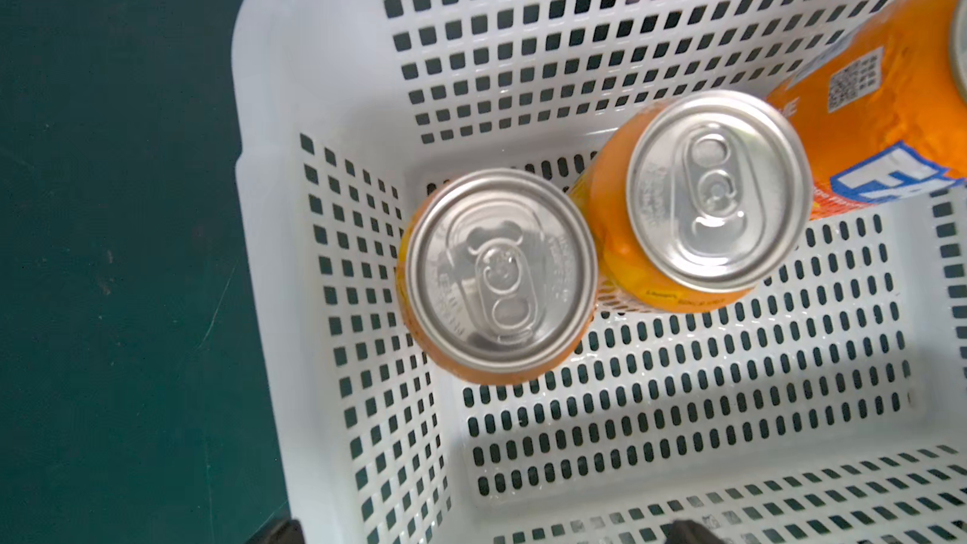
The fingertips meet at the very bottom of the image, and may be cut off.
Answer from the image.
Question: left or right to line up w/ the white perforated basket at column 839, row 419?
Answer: right

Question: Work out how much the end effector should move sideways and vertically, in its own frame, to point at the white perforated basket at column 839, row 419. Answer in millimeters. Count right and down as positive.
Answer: [202, 64]

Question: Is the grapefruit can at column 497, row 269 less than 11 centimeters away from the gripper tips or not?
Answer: Yes.

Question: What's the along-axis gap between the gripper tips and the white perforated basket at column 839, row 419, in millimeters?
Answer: 116

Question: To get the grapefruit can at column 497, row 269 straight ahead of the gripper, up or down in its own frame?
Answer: up

